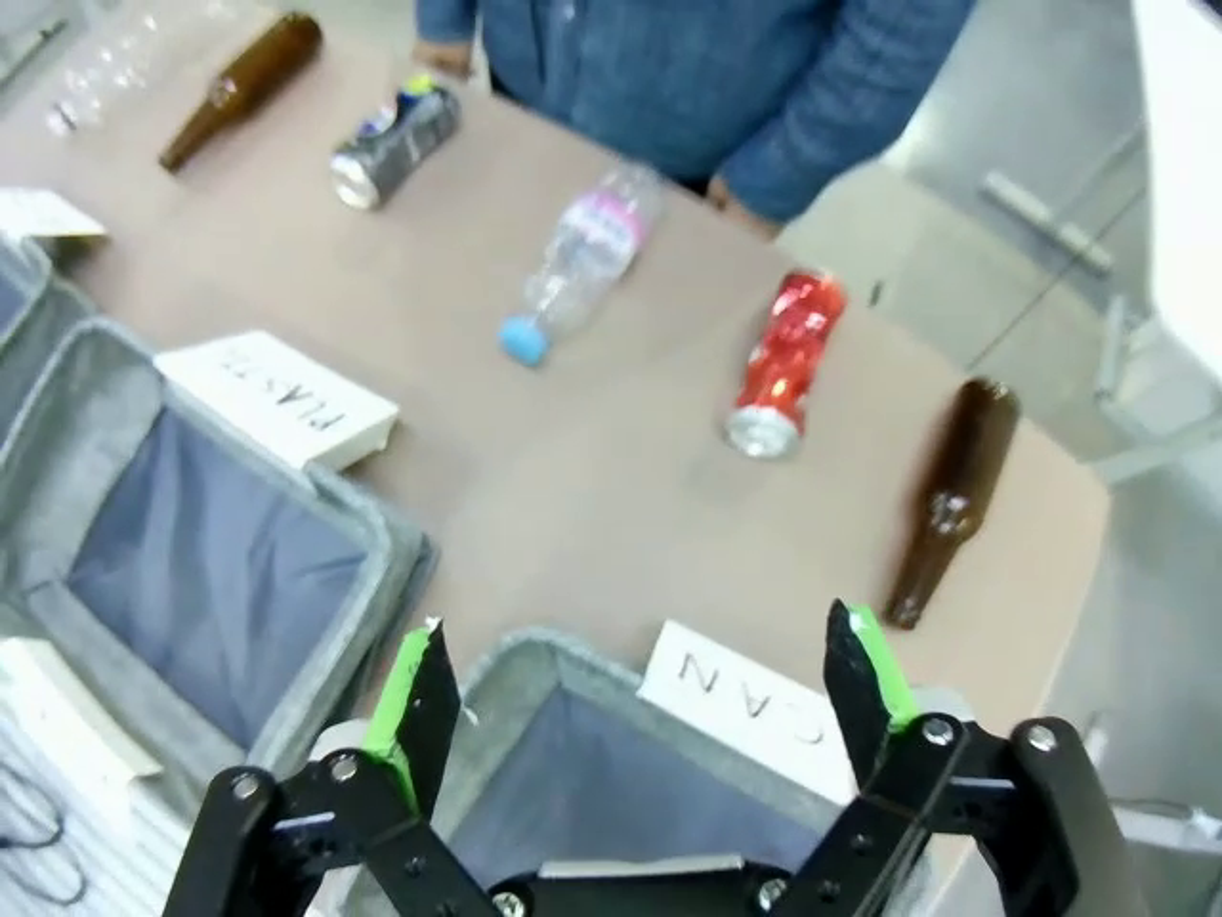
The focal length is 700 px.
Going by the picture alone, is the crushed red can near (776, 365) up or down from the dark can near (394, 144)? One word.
Down.
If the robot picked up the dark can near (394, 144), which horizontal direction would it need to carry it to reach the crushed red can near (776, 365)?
Right.
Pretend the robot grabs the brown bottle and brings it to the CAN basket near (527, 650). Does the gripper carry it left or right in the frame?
Left.
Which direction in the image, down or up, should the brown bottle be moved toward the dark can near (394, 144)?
Up.
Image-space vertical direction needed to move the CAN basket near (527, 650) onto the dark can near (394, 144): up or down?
Up.
